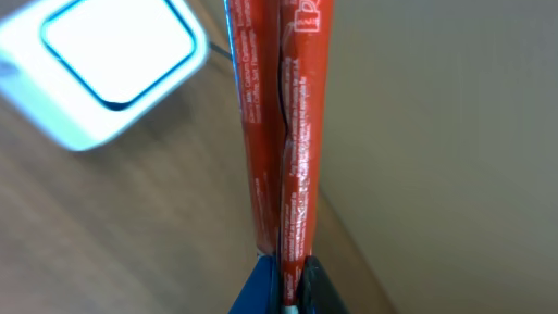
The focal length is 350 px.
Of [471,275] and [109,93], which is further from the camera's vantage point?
[471,275]

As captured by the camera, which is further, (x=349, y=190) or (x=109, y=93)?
(x=349, y=190)

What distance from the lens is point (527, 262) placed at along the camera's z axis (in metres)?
0.384

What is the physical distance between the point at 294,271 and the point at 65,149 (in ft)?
0.869

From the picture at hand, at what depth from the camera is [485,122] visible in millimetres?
298

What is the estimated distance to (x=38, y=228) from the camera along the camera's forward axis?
10.57 inches

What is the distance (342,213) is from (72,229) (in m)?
0.352

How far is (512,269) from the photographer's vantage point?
40.6 centimetres

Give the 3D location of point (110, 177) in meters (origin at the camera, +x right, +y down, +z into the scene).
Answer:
(-0.143, 0.017, 0.305)

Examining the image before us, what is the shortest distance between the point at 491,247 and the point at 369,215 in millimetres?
151

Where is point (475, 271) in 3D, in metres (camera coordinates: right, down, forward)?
(0.250, 0.145, 0.443)

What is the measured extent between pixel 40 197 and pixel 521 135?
38.7 centimetres

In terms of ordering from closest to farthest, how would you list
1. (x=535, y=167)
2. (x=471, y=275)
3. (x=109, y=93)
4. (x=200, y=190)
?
(x=109, y=93), (x=535, y=167), (x=200, y=190), (x=471, y=275)

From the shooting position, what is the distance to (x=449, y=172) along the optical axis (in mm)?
359

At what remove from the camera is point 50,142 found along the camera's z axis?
27.5 centimetres

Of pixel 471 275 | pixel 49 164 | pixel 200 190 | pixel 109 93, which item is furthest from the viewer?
pixel 471 275

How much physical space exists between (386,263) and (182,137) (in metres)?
0.378

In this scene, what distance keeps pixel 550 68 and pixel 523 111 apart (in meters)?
0.041

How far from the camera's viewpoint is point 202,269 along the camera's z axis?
366mm

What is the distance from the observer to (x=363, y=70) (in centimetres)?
33.1

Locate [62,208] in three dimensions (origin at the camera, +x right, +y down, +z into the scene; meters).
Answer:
(-0.168, 0.040, 0.280)

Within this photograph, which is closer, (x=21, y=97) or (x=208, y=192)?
(x=21, y=97)

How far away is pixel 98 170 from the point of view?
0.299 meters
